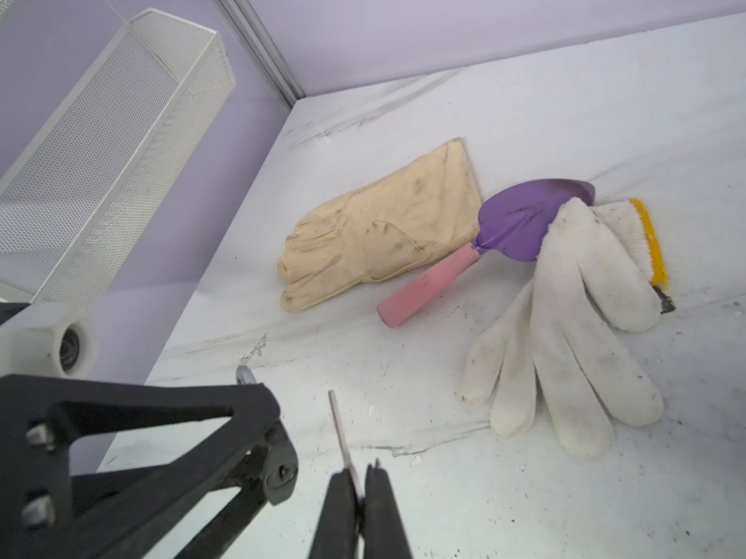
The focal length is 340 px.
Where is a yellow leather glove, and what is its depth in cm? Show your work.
Location: (390, 227)
Opposite edges: (285, 280), (476, 184)
Apparent size = sqrt((476 - 285)**2 + (280 - 184)**2) = 214 px
True size ~ 23.8 cm
Depth = focal length * true size / apparent size = 340 * 23.8 / 214 = 37.8 cm
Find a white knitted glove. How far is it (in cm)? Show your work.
Location: (549, 339)
Opposite edges: (554, 427), (608, 205)
Apparent size = sqrt((608 - 554)**2 + (427 - 205)**2) = 228 px
True size ~ 16.4 cm
Depth = focal length * true size / apparent size = 340 * 16.4 / 228 = 24.5 cm
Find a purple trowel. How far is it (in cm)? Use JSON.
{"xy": [515, 216], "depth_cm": 29.2}
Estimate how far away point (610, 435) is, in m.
0.221
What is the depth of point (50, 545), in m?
0.069
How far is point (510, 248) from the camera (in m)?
0.286
